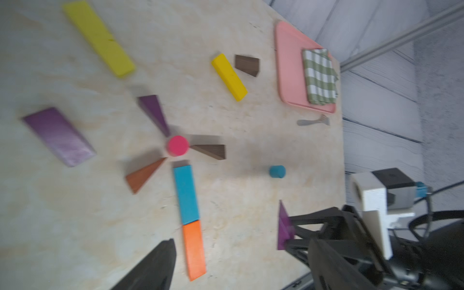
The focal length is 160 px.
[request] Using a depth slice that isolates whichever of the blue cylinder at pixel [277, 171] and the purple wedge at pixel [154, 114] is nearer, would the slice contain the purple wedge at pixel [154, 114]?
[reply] yes
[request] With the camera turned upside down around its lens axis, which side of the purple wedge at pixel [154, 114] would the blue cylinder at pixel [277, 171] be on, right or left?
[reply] left
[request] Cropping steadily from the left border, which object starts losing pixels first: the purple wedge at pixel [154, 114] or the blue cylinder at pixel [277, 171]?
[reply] the purple wedge
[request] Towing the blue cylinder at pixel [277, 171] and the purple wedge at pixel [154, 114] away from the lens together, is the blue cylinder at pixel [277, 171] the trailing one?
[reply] no
